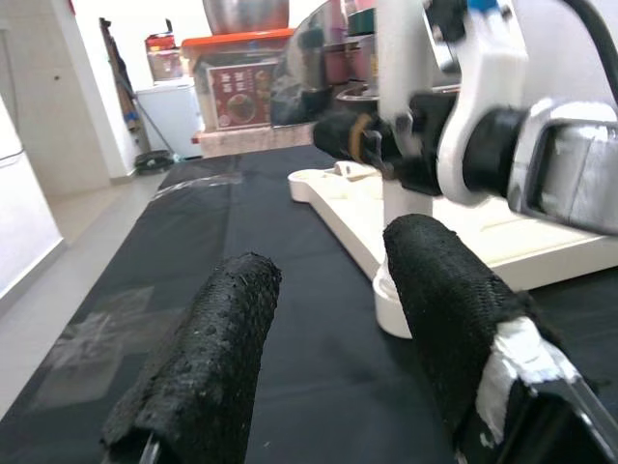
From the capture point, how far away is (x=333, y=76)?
3.929ft

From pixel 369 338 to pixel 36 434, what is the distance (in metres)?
0.222

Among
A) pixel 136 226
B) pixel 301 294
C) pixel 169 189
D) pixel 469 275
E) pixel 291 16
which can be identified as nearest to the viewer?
pixel 469 275

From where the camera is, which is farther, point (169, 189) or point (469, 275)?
point (169, 189)

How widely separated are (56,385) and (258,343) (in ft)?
0.928

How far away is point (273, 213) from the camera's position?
532 mm

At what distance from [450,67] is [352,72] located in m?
1.108

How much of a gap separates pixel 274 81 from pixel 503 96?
103.5cm

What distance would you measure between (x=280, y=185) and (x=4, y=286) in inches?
58.95

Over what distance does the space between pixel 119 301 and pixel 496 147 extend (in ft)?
1.163

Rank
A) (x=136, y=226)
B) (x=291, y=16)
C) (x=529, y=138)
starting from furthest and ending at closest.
1. (x=291, y=16)
2. (x=136, y=226)
3. (x=529, y=138)

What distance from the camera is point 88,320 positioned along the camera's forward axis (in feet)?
1.154

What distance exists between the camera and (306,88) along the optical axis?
3.786 ft

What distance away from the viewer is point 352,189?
0.491m

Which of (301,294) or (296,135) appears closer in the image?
(301,294)

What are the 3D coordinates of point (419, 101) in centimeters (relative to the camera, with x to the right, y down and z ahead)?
(5.3, -6.4, 19.6)

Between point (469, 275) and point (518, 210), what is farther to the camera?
point (518, 210)

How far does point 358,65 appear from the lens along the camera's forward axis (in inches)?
43.85

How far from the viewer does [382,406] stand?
9.15 inches

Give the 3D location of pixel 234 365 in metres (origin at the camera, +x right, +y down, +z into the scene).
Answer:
(-0.013, 0.022, 0.064)

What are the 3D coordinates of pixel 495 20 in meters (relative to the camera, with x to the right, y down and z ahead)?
(0.076, -0.087, 0.164)

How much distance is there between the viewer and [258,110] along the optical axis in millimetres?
1147

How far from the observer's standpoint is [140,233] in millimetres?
522
